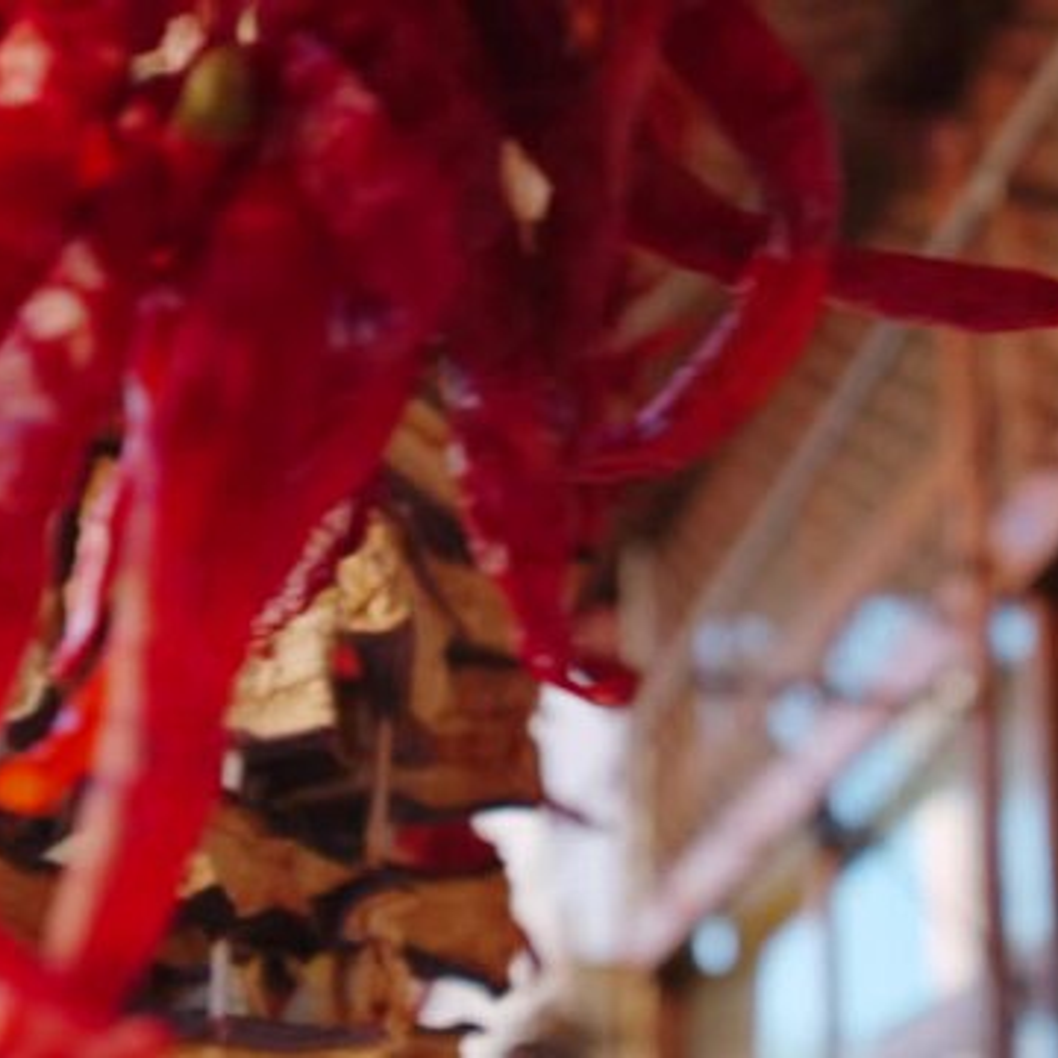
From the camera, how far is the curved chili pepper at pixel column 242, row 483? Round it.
The camera is separated from the curved chili pepper at pixel column 242, row 483 by 19 inches.
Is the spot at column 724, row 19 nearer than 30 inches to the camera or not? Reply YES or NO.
YES
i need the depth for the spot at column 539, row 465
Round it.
The depth at the spot at column 539, row 465 is 21 inches.
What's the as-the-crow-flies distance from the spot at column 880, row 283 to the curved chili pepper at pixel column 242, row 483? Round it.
distance from the spot at column 880, row 283 to the curved chili pepper at pixel column 242, row 483 is roughly 5 inches
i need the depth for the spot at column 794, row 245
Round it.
The spot at column 794, row 245 lies at roughly 22 inches from the camera.
